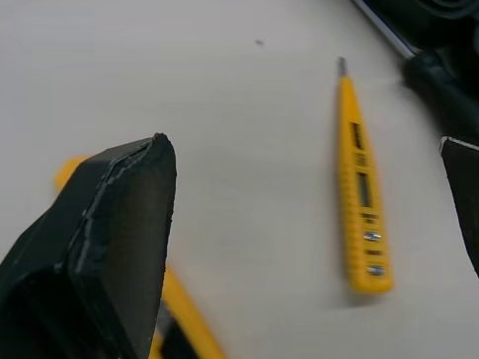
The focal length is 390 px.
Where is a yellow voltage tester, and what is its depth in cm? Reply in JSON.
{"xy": [370, 275], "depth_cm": 17.1}
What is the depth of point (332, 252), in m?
0.184
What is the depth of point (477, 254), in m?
0.082
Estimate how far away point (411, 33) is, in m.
0.216
